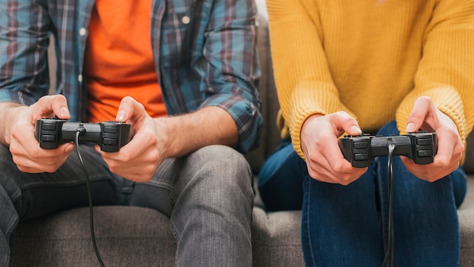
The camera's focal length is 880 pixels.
Q: Longest visible extent of the black game controller at (380, 147)? In metres, please.
A: 0.15
Q: Actual length of the second black game controller at (86, 133), please. In metres, please.
A: 0.15
